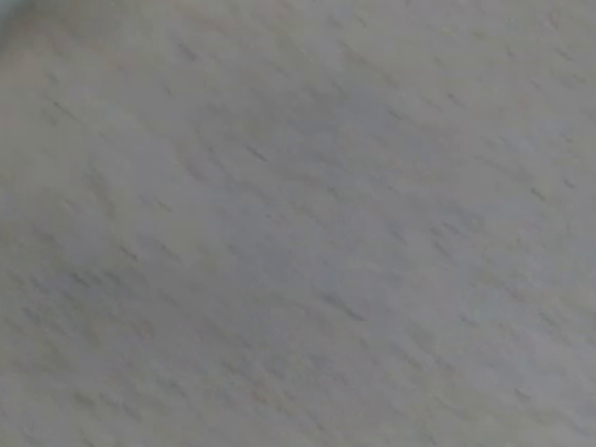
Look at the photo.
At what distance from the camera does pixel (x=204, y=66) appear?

About 0.350 m

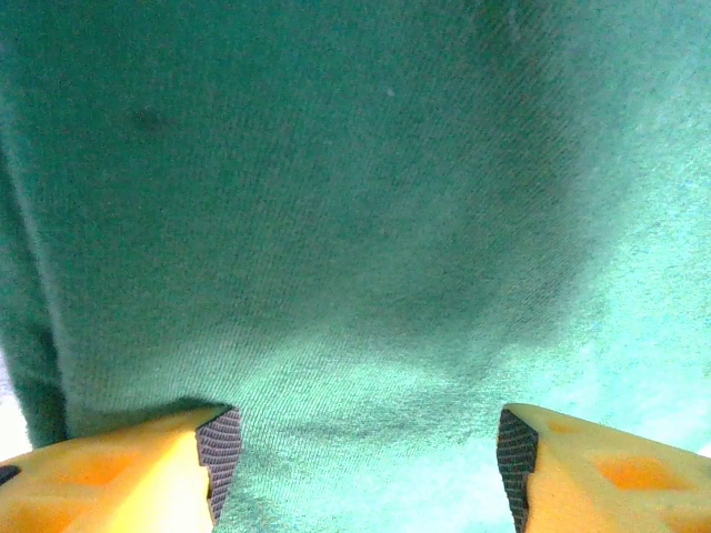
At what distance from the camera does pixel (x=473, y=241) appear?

About 0.092 m

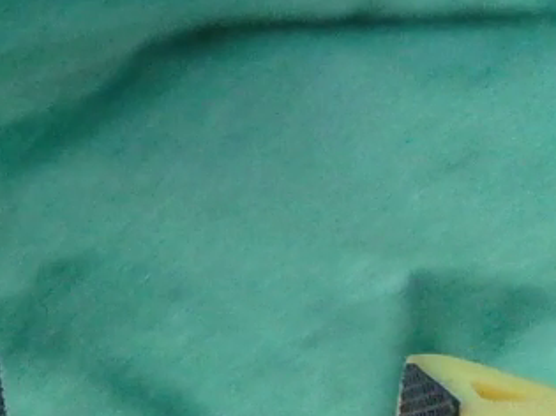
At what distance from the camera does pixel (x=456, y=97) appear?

About 0.230 m

